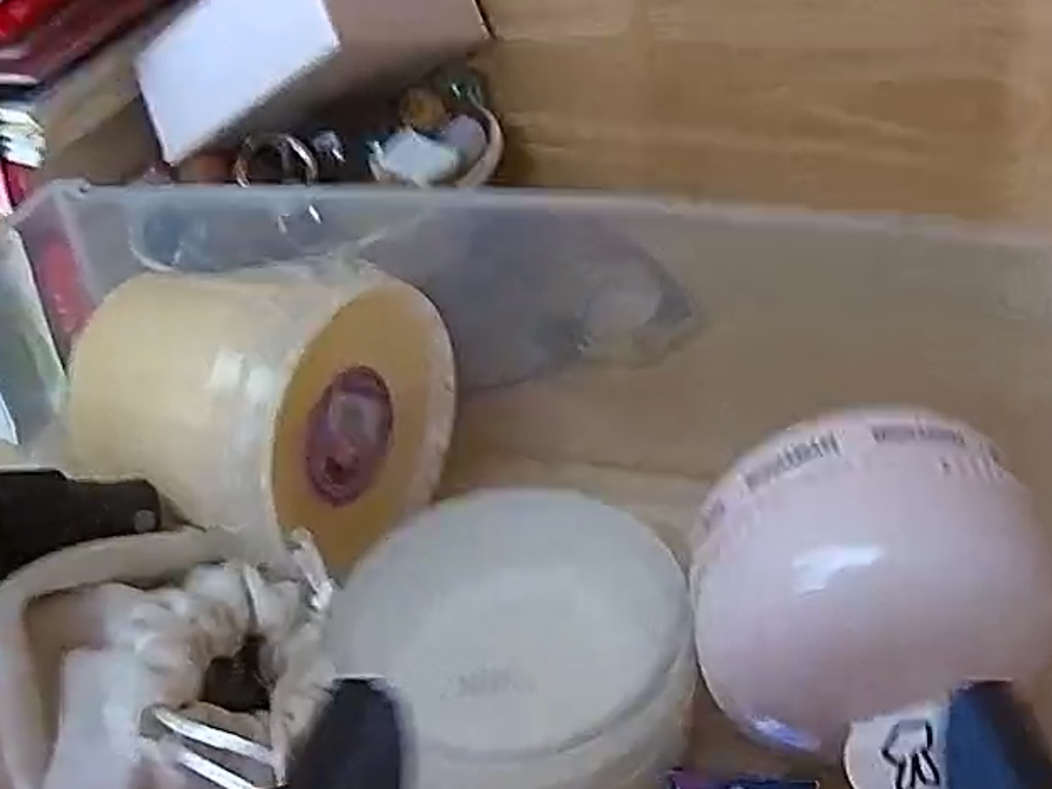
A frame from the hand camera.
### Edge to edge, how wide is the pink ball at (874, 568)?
5.7cm

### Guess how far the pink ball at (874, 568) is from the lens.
15.1cm

